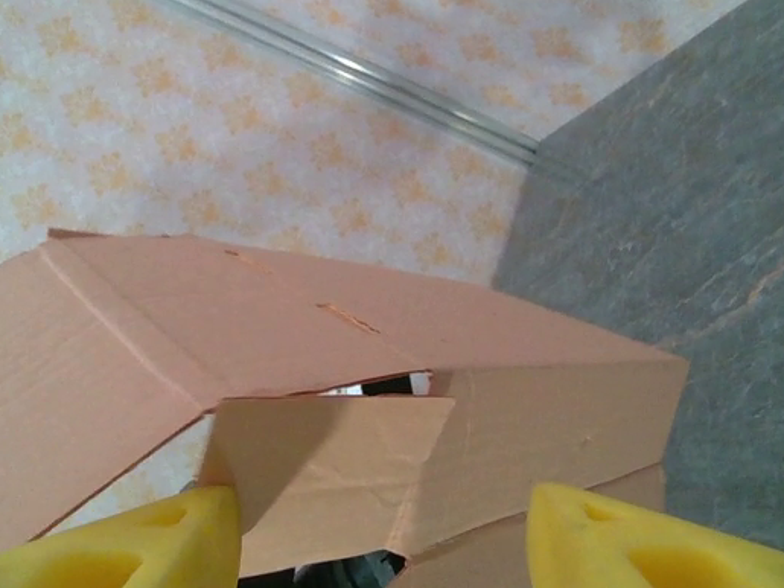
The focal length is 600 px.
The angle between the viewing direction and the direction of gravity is 78 deg.
